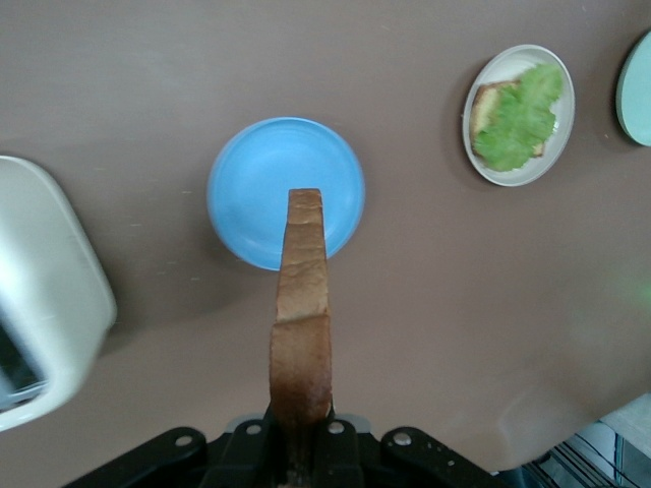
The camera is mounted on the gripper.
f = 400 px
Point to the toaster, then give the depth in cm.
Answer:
(42, 294), 33.0 centimeters
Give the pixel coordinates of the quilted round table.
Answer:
Not in frame
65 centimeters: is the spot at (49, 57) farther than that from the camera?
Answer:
No
